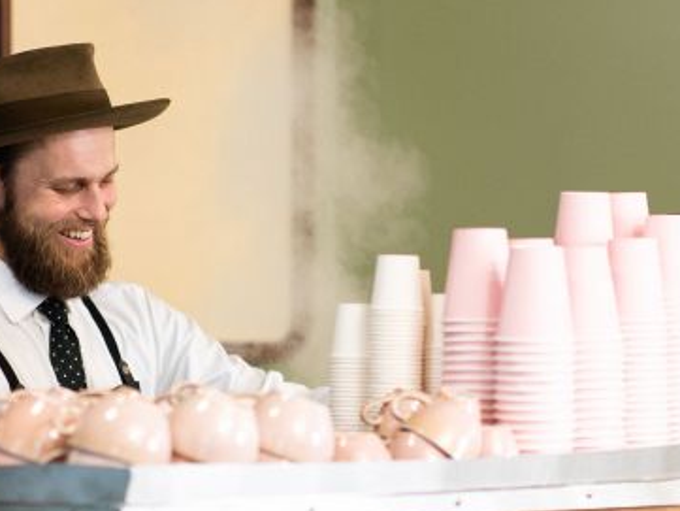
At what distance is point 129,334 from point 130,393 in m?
2.46

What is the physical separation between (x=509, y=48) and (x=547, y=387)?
11.7 ft

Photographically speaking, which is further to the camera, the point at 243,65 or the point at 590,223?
the point at 243,65

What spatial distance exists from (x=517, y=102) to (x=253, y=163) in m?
0.81

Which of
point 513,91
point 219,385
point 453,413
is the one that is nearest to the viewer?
point 453,413

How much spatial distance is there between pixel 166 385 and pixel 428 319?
5.91ft

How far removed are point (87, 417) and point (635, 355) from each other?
2.59ft

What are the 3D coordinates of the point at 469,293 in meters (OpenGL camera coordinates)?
(0.13, -0.04, -3.51)

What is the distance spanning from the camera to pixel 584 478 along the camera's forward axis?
3.37m

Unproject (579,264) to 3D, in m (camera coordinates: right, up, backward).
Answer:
(0.24, -0.01, -3.47)

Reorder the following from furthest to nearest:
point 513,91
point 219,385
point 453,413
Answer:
point 513,91, point 219,385, point 453,413

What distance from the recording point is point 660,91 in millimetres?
7276

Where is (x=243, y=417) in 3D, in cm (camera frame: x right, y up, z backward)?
(-8, -14, -304)

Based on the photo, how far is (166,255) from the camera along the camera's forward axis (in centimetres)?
620

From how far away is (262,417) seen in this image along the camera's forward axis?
122 inches

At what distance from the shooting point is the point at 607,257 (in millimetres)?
3545

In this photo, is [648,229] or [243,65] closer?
[648,229]

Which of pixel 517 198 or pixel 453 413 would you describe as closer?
pixel 453 413

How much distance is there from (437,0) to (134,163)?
0.87m

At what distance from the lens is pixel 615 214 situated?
3790 millimetres

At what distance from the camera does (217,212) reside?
6.27m

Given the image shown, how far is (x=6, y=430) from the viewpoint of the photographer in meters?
3.03

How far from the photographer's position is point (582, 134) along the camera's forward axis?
23.3 ft
